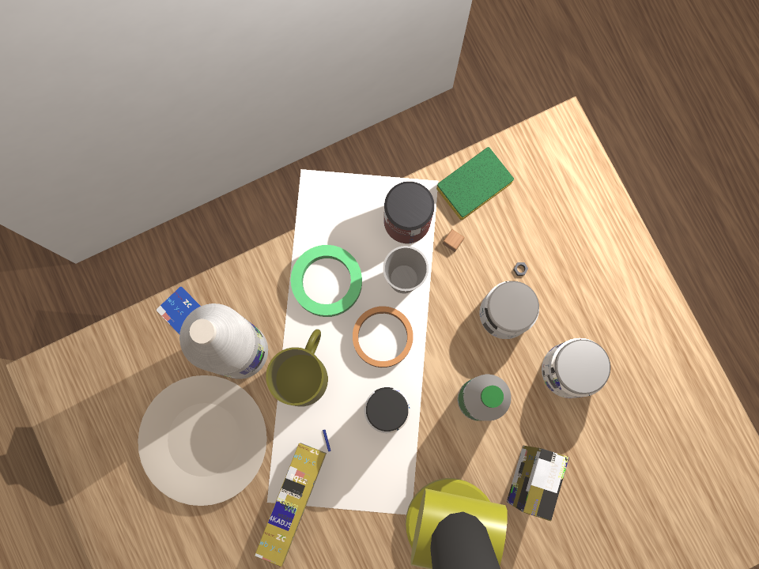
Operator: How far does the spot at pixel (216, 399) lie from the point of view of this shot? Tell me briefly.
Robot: Estimated at 1.40 m.
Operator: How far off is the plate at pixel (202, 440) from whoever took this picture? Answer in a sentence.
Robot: The depth is 1.40 m.
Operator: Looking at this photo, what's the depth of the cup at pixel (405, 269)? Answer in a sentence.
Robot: It's about 1.44 m away.
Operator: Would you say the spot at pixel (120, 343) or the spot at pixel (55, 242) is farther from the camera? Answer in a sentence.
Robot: My answer is the spot at pixel (55, 242).
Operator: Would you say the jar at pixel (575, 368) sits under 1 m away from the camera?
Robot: no
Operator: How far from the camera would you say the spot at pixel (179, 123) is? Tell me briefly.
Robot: About 1.71 m.
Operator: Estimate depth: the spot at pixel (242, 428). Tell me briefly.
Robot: Close to 1.40 m.
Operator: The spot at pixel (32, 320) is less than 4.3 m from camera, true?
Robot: yes
